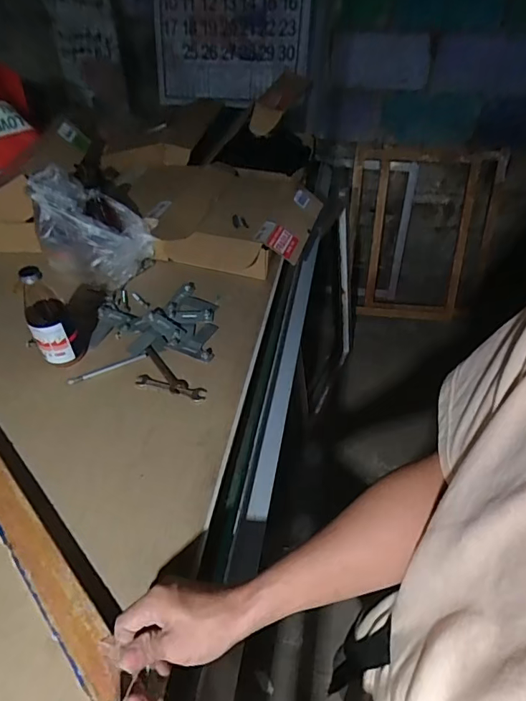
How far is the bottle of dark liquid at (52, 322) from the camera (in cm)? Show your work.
Opposite edges: (37, 266), (60, 366)
Actual size ≈ 15.2 cm
Size in the image = √((60 - 37)² + (366 - 266)²) = 103 px
Focal length ≈ 450 px
Distance from the camera = focal length × actual size / size in the image = 450 × 15.2 / 103 = 66.4 cm
